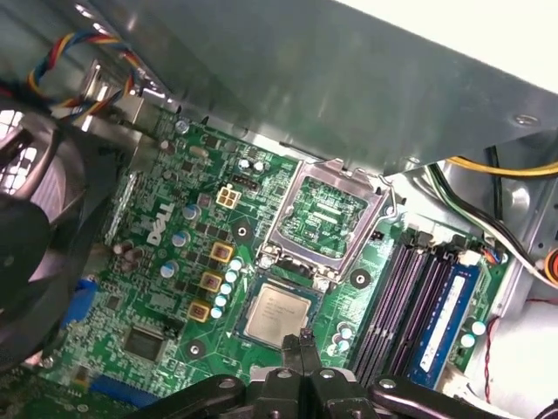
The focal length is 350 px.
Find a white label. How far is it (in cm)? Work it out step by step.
Position in the image: (445, 318)
Opposite edges: (423, 370), (461, 276)
Size in the image = √((461 - 423)² + (370 - 276)²) = 101 px
Physical size ≈ 5.4 cm
Distance from the camera = focal length · physical size / size in the image = 350 · 5.4 / 101 = 18.7 cm
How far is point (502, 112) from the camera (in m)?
0.078
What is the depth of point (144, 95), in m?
0.211
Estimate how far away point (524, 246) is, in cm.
21.2
